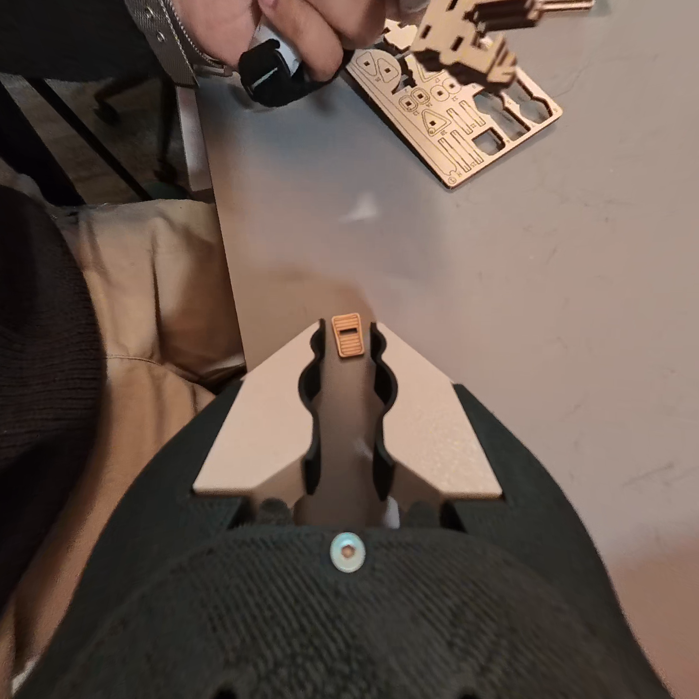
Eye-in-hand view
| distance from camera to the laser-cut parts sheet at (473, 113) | 18.4 cm |
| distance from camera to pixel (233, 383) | 9.3 cm |
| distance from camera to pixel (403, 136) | 18.4 cm |
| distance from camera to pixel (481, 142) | 18.6 cm |
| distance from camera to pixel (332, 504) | 13.6 cm |
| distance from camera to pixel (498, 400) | 14.6 cm |
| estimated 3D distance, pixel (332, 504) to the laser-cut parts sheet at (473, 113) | 24.1 cm |
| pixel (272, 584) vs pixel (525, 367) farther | Pixel (525, 367) |
